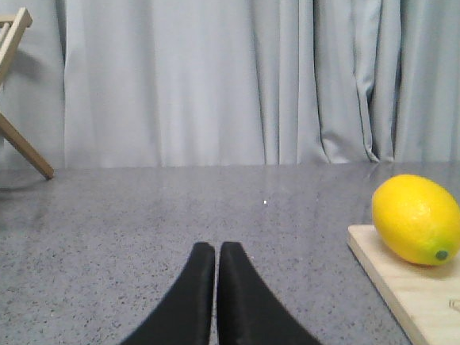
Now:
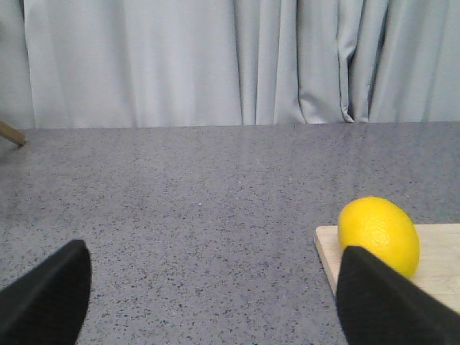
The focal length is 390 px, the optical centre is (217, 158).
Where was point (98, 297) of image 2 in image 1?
[116, 283]
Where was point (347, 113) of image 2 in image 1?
[372, 152]
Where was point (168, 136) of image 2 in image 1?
[192, 172]
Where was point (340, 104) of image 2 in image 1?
[363, 141]
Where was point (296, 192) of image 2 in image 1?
[324, 208]
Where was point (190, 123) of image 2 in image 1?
[214, 162]
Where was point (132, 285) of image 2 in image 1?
[152, 275]
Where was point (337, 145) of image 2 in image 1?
[364, 177]
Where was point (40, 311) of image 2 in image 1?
on the gripper
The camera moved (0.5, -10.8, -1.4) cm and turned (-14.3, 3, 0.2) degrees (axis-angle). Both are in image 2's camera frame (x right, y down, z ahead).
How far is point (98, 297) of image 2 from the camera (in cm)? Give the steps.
Same point in image 1: (116, 283)
Lens distortion: small
With the camera's turn undone = (116, 283) rotated by (14.3, -3, -0.2) degrees = (99, 183)
Parallax in y = 183 - 297 = -114 px
Pixels from centre = 183 - 158 = 25 px
Depth = (focal length * move down - pixels from centre * move ahead) / parallax = (390 * (-10.8) - 25 * (-1.4)) / (-114) = (-4212 - (-35)) / (-114) = -4177 / (-114) = 36.6 cm
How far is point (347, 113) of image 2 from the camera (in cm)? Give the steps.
Same point in image 1: (372, 152)
Lens distortion: small
With the camera's turn undone = (372, 152) rotated by (14.3, -3, -0.2) degrees = (354, 53)
Parallax in y = 53 - 113 = -60 px
Pixels from centre = 53 - 158 = -105 px
Depth = (focal length * move down - pixels from centre * move ahead) / parallax = (390 * (-10.8) - (-105) * (-1.4)) / (-60) = (-4212 - 147) / (-60) = -4359 / (-60) = 72.7 cm
